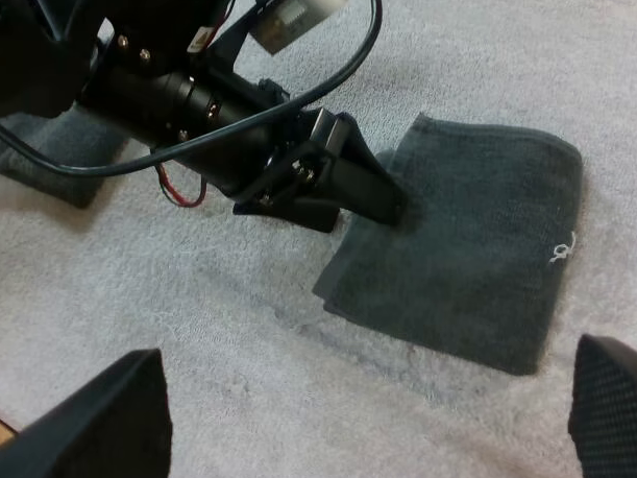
Prompt: What's farther from the viewpoint: the surface at (125, 100) or the surface at (378, 235)?
(a) the surface at (125, 100) (b) the surface at (378, 235)
Response: (b)

Prompt: What's farther from the viewpoint: the surface at (367, 256) or the surface at (262, 208)?
(a) the surface at (367, 256) (b) the surface at (262, 208)
Response: (a)

Prompt: What's farther from the viewpoint: the surface at (206, 362) or the surface at (303, 127)?
(a) the surface at (206, 362) (b) the surface at (303, 127)
Response: (a)

Prompt: What depth would a depth sensor at the camera report for the surface at (230, 78)?
(a) 31.8 cm (b) 11.2 cm (c) 15.8 cm (d) 22.5 cm
Response: (a)

Prompt: how far apart the surface at (378, 235) and the surface at (262, 208)
(a) 10.2 cm (b) 14.5 cm
Response: (a)

Prompt: How far do you reckon the surface at (303, 127) is from the surface at (230, 78)?
(a) 4.3 cm (b) 2.9 cm
Response: (a)

Prompt: How far is it from the surface at (206, 362) over to the surface at (125, 100)?
(a) 36.8 cm (b) 22.1 cm (c) 61.2 cm
Response: (b)

